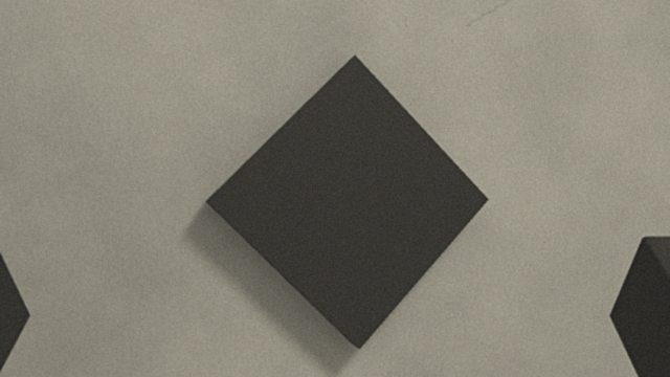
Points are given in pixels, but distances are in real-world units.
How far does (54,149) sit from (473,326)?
0.332 ft

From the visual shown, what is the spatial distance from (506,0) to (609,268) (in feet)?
0.242

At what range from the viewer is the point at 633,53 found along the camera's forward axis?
16.0 cm

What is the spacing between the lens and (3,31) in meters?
0.118

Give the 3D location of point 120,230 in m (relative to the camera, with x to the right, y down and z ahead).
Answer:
(-0.044, 0.009, 0.122)

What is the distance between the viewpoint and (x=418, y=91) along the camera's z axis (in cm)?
14.2

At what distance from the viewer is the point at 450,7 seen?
14.5 cm

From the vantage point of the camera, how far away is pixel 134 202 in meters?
0.123

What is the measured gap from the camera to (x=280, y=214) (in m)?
0.126

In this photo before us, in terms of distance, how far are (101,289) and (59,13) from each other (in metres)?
0.057

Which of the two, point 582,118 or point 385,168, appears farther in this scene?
point 582,118

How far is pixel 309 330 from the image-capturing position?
0.131 meters

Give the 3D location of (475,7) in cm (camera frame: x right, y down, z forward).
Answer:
(3.5, -4.5, 14.7)

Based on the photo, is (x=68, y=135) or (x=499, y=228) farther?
(x=499, y=228)

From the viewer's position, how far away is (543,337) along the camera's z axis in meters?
0.147
